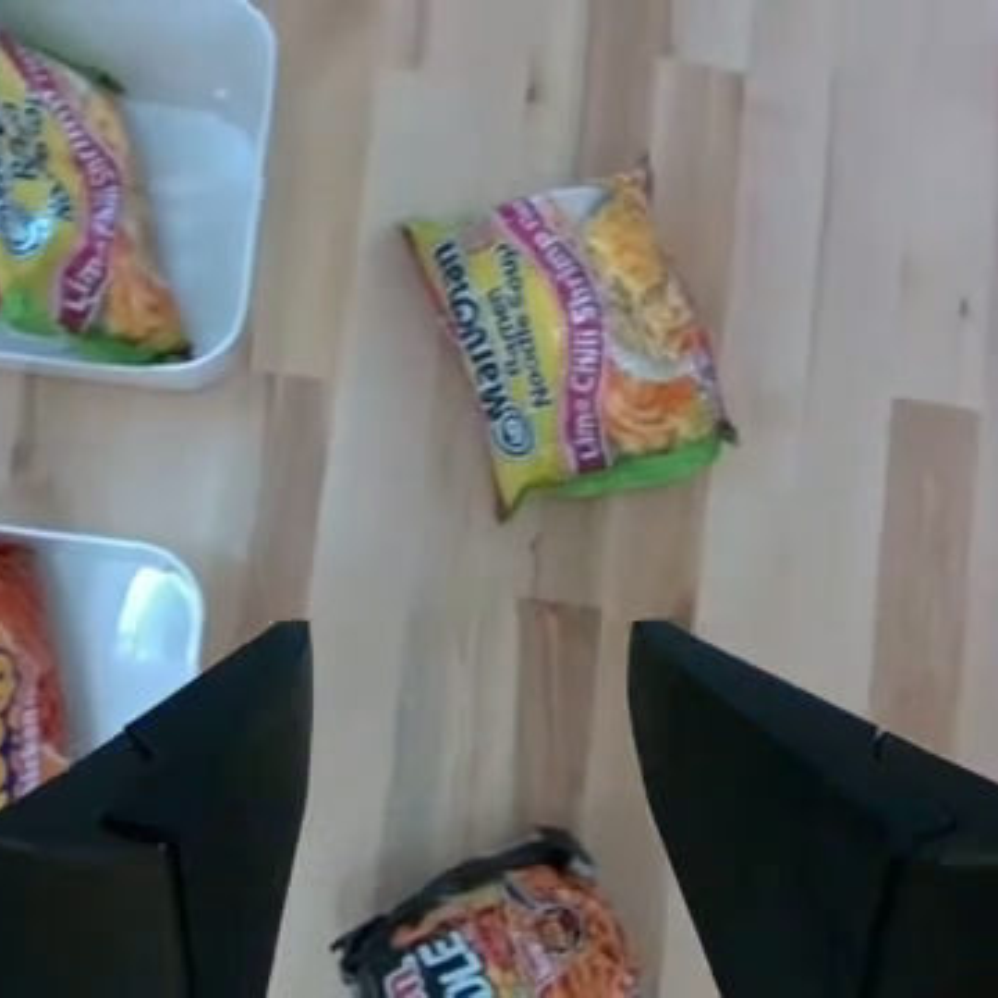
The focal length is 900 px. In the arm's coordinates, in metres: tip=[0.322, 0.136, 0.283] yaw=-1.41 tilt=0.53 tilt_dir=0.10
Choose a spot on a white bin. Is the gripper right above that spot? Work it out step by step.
White bin: at (187, 51)
Going straight down, the gripper lands at: (394, 673)
Error right in the image ≈ -0.082 m
Error up in the image ≈ 0.239 m
Image right, in the arm's axes = (cos(yaw), sin(yaw)) = (cos(-1.41), sin(-1.41)) = (0.160, -0.987)
Image up, in the arm's axes = (-sin(yaw), cos(yaw)) = (0.987, 0.160)
Move = error right × image right + error up × image up = -0.082 × (0.160, -0.987) + 0.239 × (0.987, 0.160) = (0.223, 0.119) m
Goal = tip + move = (0.322, 0.136) + (0.223, 0.119) = (0.545, 0.255) m
Length of the move = √(0.223² + 0.119²) = 0.253 m
Lined up (within 0.02 m)? 0.253 ≥ 0.02, so no
